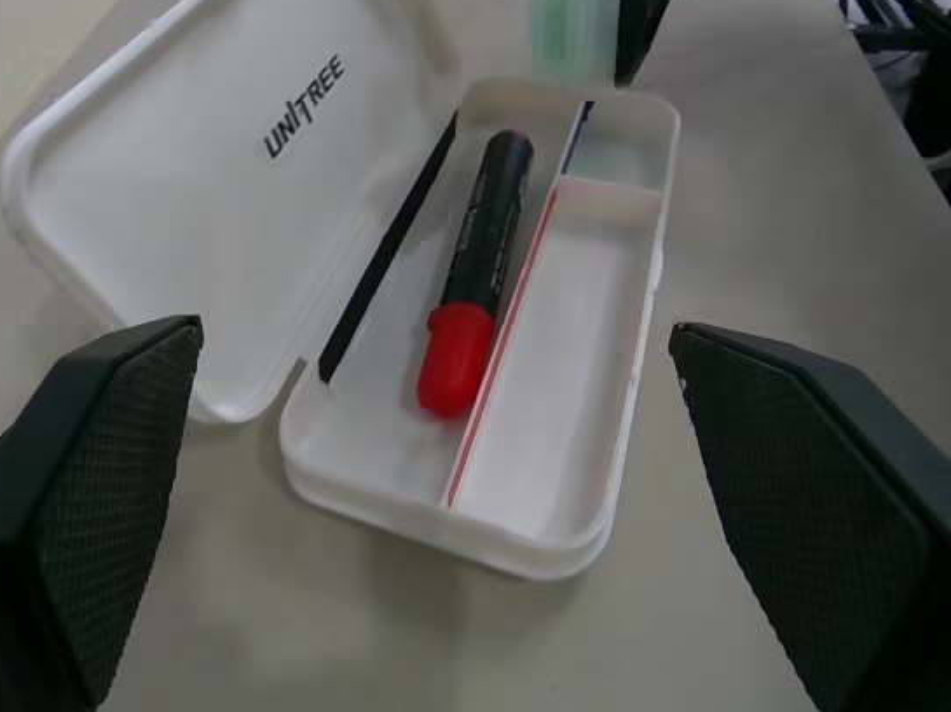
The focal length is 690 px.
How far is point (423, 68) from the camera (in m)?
0.282
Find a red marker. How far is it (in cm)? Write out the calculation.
Pixel: (466, 276)
Opposite edges: (448, 267), (503, 280)
Size in the image = √((503 − 448)² + (280 − 267)²) = 57 px
Real size ≈ 1.8 cm
Depth = focal length × real size / size in the image = 690 × 1.8 / 57 = 21.8 cm
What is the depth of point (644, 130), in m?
0.273
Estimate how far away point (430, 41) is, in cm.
28.5
